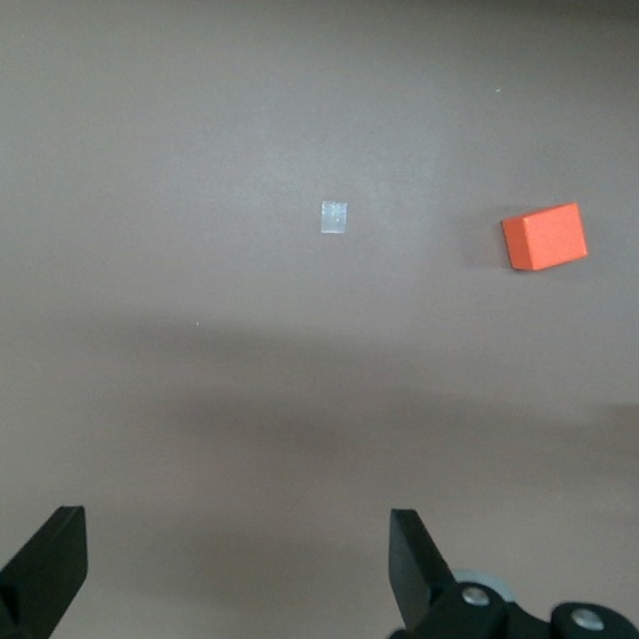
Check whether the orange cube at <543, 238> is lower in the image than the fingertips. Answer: No
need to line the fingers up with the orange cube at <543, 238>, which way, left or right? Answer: Right
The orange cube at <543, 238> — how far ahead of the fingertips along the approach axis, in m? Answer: 0.301 m
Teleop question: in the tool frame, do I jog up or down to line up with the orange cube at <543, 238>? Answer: Up
